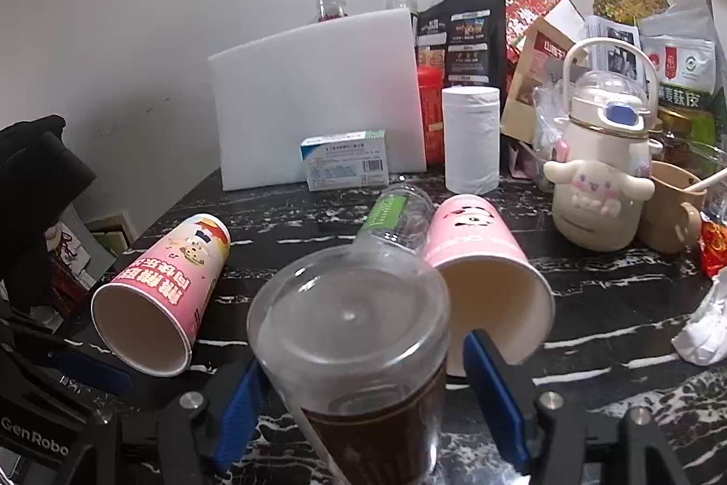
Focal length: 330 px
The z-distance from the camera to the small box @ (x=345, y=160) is 456 mm.
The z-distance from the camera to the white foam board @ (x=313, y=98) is 465 mm.
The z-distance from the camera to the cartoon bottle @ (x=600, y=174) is 218 mm.
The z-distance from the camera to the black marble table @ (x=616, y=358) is 175 mm.
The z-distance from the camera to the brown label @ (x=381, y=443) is 89 mm.
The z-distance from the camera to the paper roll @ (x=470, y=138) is 374 mm.
